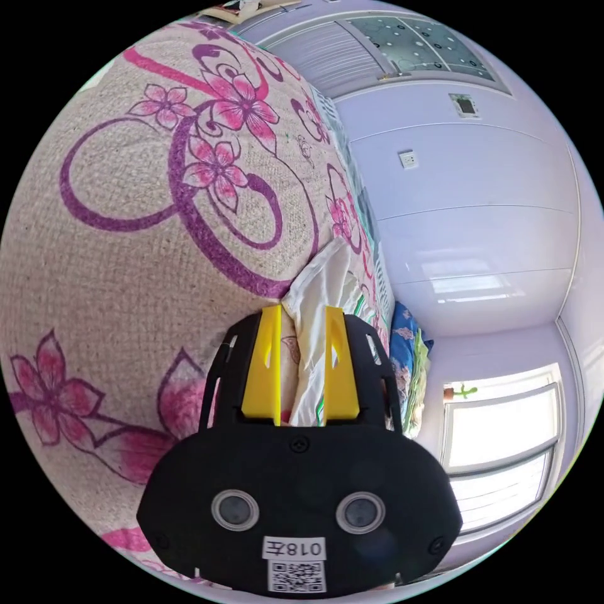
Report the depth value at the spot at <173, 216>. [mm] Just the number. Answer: 82
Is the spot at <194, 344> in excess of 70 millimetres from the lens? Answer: Yes.
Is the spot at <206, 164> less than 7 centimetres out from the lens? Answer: No.
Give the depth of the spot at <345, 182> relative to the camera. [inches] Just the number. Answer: 18.6
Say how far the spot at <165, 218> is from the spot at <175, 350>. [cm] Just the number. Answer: 7.8
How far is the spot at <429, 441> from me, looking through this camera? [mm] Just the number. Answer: 905
